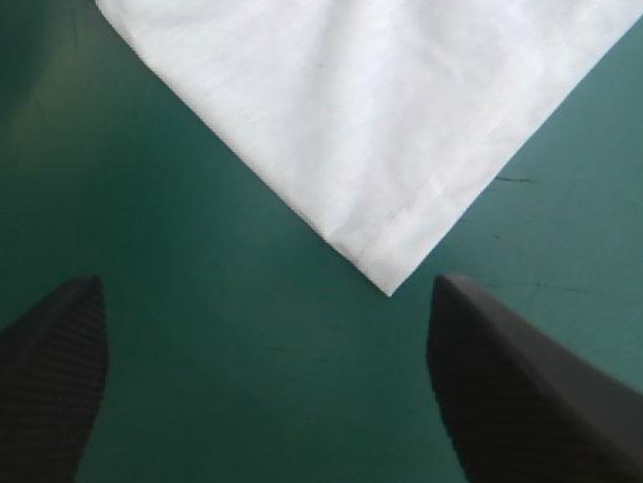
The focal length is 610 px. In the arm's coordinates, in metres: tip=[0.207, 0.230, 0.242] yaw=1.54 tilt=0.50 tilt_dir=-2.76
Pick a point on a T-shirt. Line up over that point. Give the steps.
T-shirt: pixel (357, 52)
Where the gripper would land: (332, 264)
Offset right in the picture ≈ 0.011 m
Offset up in the picture ≈ 0.094 m
Picture right, in the arm's axes = (cos(yaw), sin(yaw)) = (cos(1.54), sin(1.54)) = (0.031, 1.000)
Picture up, in the arm's axes = (-sin(yaw), cos(yaw)) = (-1.000, 0.031)
Move = offset right × picture right + offset up × picture up = 0.011 × (0.031, 1.000) + 0.094 × (-1.000, 0.031) = (-0.094, 0.014) m
Goal = tip + move = (0.207, 0.230) + (-0.094, 0.014) = (0.113, 0.244) m
Length of the move = √((-0.094)² + 0.014²) = 0.095 m
Lined up before moving (within 0.02 m)? 0.095 ≥ 0.02, so no
